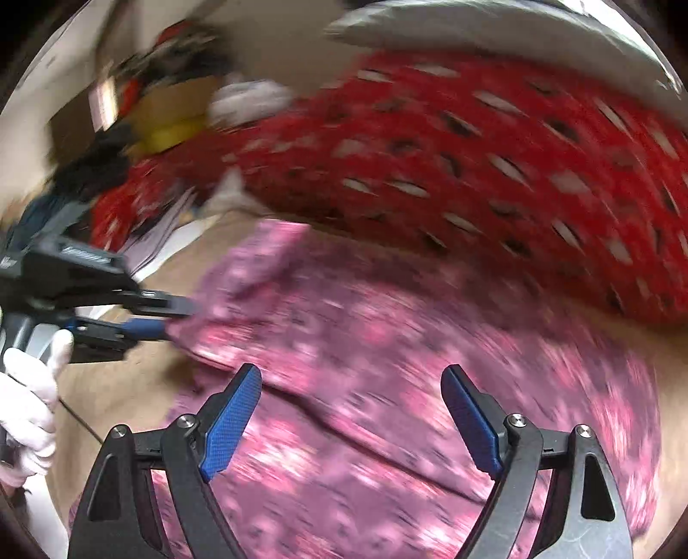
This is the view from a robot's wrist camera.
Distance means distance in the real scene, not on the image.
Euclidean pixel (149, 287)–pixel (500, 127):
499 mm
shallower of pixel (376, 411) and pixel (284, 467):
pixel (284, 467)
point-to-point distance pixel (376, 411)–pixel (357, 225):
299 mm
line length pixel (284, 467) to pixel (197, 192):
643 mm
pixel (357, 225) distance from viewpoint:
397 mm
